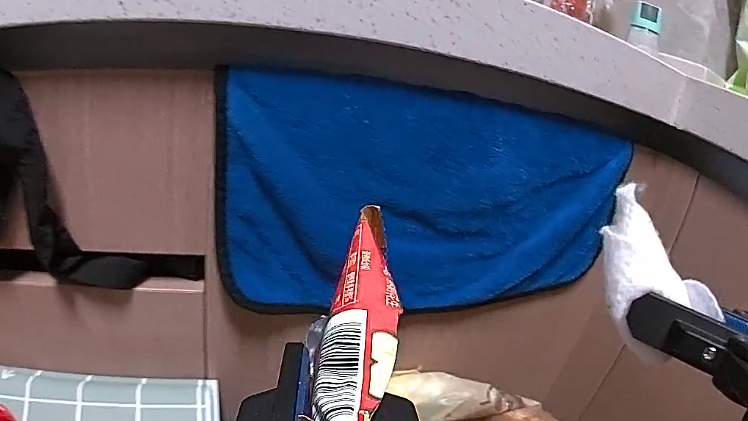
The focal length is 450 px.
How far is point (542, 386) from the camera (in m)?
0.49
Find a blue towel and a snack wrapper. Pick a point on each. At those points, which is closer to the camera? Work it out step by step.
Blue towel: at (492, 197), depth ≈ 32.7 cm
Snack wrapper: at (354, 359), depth ≈ 9.5 cm
Comparison: 9.5 < 32.7
Closer: snack wrapper
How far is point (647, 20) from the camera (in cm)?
47.0
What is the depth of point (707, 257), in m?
0.30
